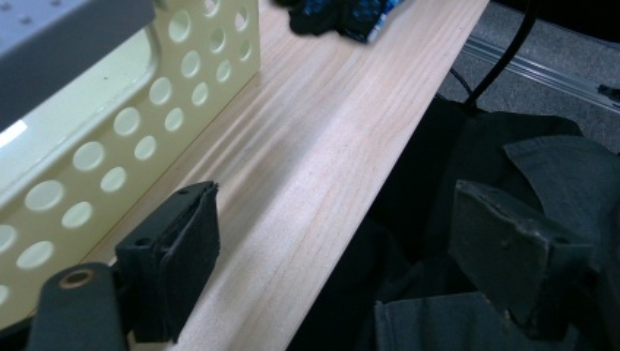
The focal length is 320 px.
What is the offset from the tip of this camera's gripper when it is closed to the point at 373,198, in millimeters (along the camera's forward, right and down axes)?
(20, 17, 2)

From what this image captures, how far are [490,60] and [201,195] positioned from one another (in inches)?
49.28

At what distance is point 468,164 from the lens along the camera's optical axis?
268mm

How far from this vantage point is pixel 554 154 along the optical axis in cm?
24.6

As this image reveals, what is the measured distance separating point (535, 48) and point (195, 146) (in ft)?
4.50

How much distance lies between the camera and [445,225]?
26.3 centimetres

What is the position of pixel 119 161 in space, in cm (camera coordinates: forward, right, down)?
(10.5, -6.4, -0.5)

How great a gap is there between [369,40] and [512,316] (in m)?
0.15

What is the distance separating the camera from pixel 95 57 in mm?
66

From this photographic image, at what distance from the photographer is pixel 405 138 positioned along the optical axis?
149 millimetres

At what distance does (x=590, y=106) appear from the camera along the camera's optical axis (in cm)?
101.1

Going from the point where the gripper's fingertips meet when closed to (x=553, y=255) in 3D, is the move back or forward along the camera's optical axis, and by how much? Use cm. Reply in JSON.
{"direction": "back", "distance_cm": 5.6}

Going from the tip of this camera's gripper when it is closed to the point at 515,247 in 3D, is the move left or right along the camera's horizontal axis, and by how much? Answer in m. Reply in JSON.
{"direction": "right", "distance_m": 0.034}

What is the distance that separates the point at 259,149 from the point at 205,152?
0.02 m

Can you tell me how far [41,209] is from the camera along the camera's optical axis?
0.285 feet

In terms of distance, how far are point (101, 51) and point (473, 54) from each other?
125.3 cm

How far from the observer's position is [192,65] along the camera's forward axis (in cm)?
11.3

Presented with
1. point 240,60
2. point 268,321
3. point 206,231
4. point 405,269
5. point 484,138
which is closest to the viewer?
point 206,231

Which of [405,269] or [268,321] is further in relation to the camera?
[405,269]

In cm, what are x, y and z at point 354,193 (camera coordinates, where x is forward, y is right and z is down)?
(13.4, 1.9, 0.8)

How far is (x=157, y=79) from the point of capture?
0.10m

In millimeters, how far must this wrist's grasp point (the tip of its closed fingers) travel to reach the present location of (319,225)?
19

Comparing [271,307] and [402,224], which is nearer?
[271,307]

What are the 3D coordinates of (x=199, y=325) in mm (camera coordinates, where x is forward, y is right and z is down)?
(107, -37, 51)

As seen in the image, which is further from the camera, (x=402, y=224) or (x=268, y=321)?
(x=402, y=224)

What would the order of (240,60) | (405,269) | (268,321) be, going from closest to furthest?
(268,321), (240,60), (405,269)

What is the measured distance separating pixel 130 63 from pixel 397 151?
0.466 feet
